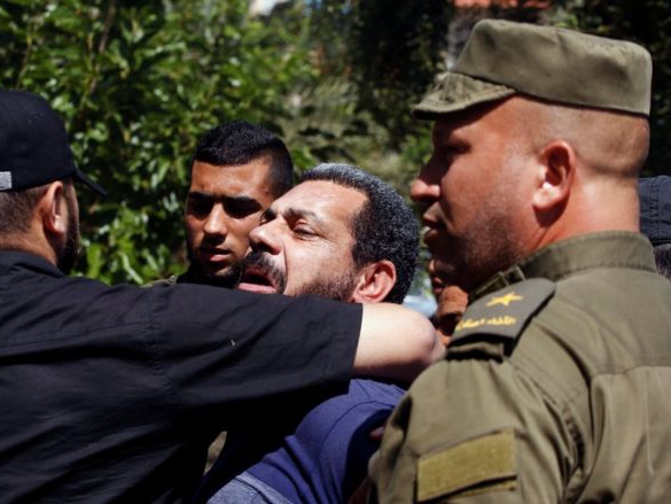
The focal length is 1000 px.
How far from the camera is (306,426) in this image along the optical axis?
2.26 m

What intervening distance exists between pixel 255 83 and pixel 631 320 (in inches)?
178

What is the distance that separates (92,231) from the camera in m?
5.12

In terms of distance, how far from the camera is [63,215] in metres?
2.34

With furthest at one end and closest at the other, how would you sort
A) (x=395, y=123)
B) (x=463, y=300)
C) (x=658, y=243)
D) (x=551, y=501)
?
1. (x=395, y=123)
2. (x=463, y=300)
3. (x=658, y=243)
4. (x=551, y=501)

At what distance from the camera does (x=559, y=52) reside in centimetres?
179

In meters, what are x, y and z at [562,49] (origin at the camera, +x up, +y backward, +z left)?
(0.36, -1.79, -0.41)

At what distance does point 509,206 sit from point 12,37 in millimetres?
4288

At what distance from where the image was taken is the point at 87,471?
208cm

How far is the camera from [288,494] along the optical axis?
222 cm

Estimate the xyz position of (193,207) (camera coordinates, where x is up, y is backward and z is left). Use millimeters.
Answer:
(189, -4220, 602)

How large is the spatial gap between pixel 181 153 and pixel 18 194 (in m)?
3.11

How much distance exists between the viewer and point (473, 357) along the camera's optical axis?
1.64 m

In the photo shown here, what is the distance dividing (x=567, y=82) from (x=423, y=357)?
0.75 m

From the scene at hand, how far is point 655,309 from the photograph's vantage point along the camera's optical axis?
69.6 inches

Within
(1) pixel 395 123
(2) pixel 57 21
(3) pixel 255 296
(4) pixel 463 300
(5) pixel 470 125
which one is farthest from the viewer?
(1) pixel 395 123

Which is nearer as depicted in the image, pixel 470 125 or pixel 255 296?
pixel 470 125

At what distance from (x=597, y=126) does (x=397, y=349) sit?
0.69 meters

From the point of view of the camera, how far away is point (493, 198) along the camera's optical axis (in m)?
1.80

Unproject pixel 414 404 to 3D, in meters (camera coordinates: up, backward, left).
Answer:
(-0.25, -1.62, -0.13)

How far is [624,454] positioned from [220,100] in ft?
14.0

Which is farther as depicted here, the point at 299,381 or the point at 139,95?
the point at 139,95

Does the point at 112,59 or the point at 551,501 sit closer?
the point at 551,501
